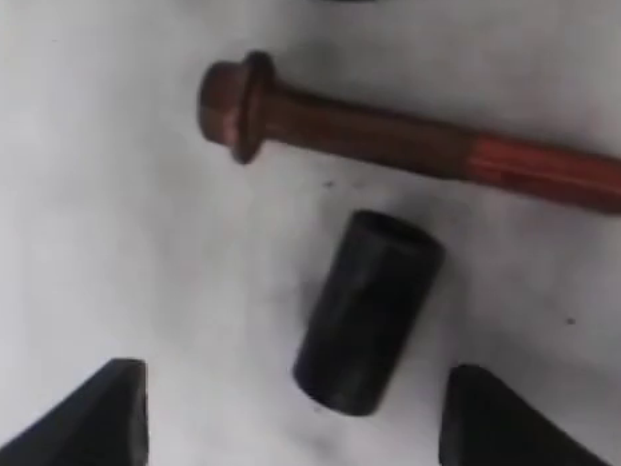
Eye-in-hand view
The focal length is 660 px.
please estimate depth for the copper-coloured bolt located at (421, 146)
A rough figure will do.
11 centimeters.
From where this photo was taken, how far away is the black sleeve located at (367, 313)? A rough figure will do.
11 centimeters.
What's the camera's distance to the spot at (596, 414)? A rough figure will do.
12 centimeters.
What is the distance between the camera and the spot at (23, 363)? A rough figure will do.
16 centimeters.
For this image, determine the depth of the spot at (321, 91). A rough figure will do.
12 centimeters.
What's the distance to the spot at (445, 433) from the camera position? A rough figure will do.
12 centimeters.
Could you estimate how far the spot at (293, 2) is from the camera? A rough figure will do.
12 centimeters.
How far from the camera would you say the spot at (68, 318) is? A rough figure will do.
15 centimeters.
